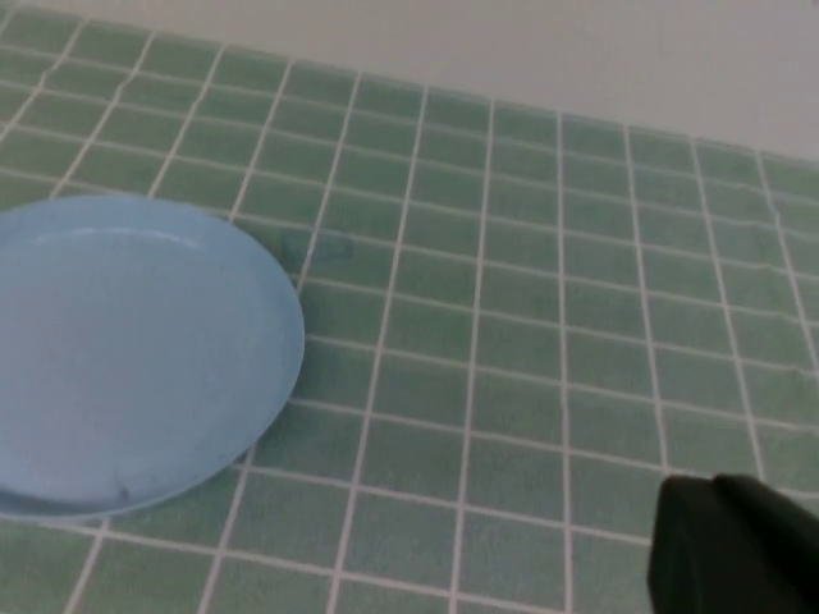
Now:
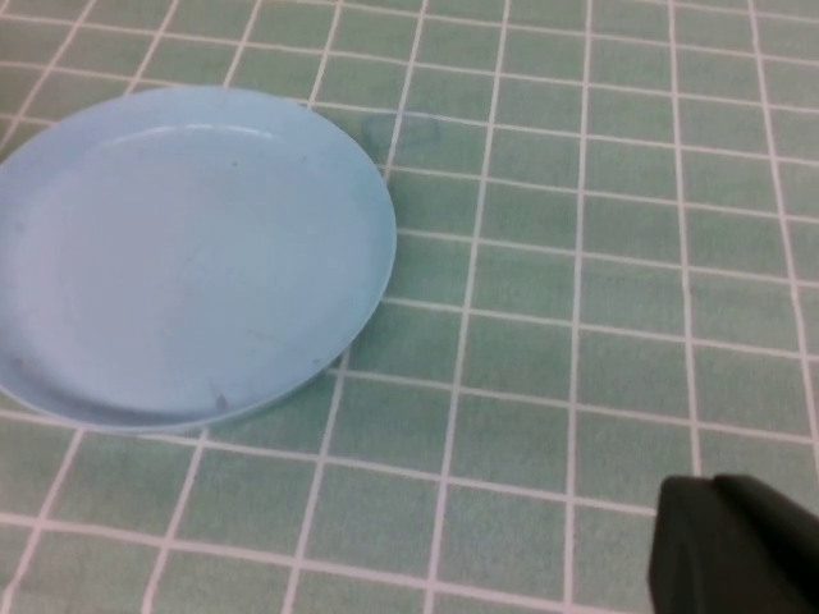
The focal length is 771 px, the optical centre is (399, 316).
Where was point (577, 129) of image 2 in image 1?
[474, 255]
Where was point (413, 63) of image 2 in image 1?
[331, 186]
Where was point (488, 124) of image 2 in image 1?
[395, 245]
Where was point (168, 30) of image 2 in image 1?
[98, 138]
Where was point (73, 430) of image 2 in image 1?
out of view
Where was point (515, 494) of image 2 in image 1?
[404, 590]
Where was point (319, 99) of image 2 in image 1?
[240, 212]
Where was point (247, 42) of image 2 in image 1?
[175, 155]
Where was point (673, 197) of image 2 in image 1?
[555, 320]
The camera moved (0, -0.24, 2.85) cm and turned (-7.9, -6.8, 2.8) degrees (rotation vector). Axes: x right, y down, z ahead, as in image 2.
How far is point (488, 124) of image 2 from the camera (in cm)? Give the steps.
In image 1: (395, 245)
Lens distortion: small
Without the rotation = (395, 245) rotated by (7.9, 6.8, -2.8) degrees = (482, 133)
Shift in y = 133 − 124 = 9 px, too small to triangulate
Depth ≈ 41.6 cm
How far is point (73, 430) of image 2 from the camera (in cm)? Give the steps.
In image 1: out of view, so can't triangulate
Depth ≈ 31.2 cm
